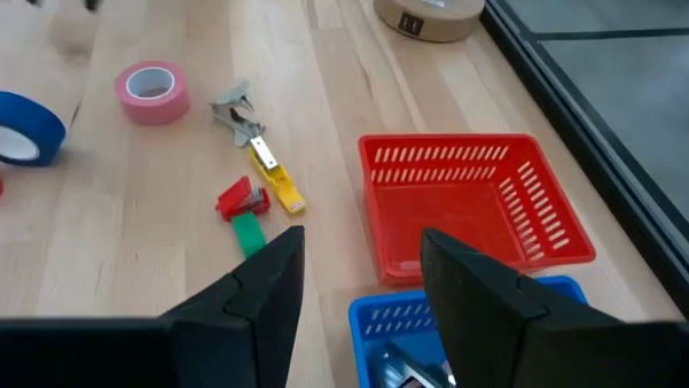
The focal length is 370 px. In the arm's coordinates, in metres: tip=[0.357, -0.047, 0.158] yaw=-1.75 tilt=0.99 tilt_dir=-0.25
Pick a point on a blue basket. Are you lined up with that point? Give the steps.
Blue basket: at (420, 319)
Where the gripper would land if lowered vertically: (319, 356)
Offset right in the image ≈ 0.065 m
Offset up in the image ≈ 0.020 m
Image right, in the arm's axes = (cos(yaw), sin(yaw)) = (cos(-1.75), sin(-1.75)) = (-0.178, -0.984)
Image up, in the arm's axes = (-sin(yaw), cos(yaw)) = (0.984, -0.178)
Move = offset right * image right + offset up * image up = 0.065 * (-0.178, -0.984) + 0.020 * (0.984, -0.178) = (0.008, -0.068) m
Goal = tip + move = (0.357, -0.047) + (0.008, -0.068) = (0.365, -0.115) m
Distance to move = sqrt(0.008^2 + (-0.068)^2) = 0.068 m
Lined up (within 0.02 m)? 0.068 >= 0.02, so no
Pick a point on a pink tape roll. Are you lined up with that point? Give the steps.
Pink tape roll: at (151, 91)
Where the gripper would land if lowered vertically: (319, 356)
Offset right in the image ≈ -0.166 m
Offset up in the image ≈ 0.229 m
Image right, in the arm's axes = (cos(yaw), sin(yaw)) = (cos(-1.75), sin(-1.75)) = (-0.178, -0.984)
Image up, in the arm's axes = (-sin(yaw), cos(yaw)) = (0.984, -0.178)
Move = offset right * image right + offset up * image up = -0.166 * (-0.178, -0.984) + 0.229 * (0.984, -0.178) = (0.255, 0.123) m
Goal = tip + move = (0.357, -0.047) + (0.255, 0.123) = (0.612, 0.076) m
Distance to move = sqrt(0.255^2 + 0.123^2) = 0.283 m
Lined up (within 0.02 m)? 0.283 >= 0.02, so no
